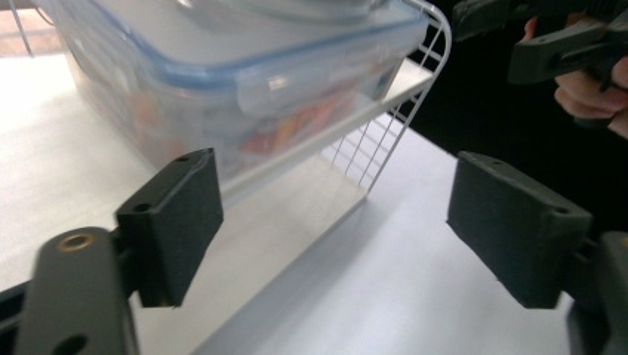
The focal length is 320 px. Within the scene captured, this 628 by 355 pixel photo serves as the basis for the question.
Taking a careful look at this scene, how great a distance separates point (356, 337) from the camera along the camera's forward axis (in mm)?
326

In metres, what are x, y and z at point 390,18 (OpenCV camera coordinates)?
(0.046, -0.097, 0.195)

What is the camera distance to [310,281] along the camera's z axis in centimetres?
35.4

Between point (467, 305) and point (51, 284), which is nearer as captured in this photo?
point (51, 284)

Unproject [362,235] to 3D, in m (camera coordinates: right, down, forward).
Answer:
(0.062, 0.076, 0.418)

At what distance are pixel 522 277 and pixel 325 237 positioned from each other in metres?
0.324

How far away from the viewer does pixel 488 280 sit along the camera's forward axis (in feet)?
1.386

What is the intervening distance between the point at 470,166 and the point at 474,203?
0.012 metres

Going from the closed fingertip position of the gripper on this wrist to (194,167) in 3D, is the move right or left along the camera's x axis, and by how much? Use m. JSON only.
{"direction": "left", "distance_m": 0.044}

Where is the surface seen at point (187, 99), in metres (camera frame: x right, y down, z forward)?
(-0.044, -0.027, 0.110)

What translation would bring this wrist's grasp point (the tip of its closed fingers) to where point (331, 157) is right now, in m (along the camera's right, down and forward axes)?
(0.017, -0.034, 0.396)

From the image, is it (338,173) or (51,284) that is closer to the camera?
(51,284)

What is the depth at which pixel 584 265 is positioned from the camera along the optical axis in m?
0.073

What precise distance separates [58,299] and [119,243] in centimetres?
2.0

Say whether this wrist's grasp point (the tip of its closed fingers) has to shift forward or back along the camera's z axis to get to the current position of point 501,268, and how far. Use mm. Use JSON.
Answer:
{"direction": "back", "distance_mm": 21}

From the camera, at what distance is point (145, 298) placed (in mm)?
79

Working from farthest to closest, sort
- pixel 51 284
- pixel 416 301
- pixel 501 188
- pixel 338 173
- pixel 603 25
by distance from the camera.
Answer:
pixel 338 173 → pixel 416 301 → pixel 603 25 → pixel 501 188 → pixel 51 284

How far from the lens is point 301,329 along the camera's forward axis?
318 mm

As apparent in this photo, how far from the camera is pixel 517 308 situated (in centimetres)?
40.3

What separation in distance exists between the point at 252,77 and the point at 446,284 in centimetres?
37.8

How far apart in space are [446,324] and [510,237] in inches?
12.97

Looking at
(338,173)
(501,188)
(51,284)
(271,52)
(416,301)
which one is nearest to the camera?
(51,284)

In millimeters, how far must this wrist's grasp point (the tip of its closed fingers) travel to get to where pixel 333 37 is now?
82

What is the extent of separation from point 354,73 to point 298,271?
24.9 centimetres

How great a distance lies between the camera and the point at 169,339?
0.271m

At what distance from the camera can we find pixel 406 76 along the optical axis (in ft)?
0.987

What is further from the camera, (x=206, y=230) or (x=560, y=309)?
(x=560, y=309)
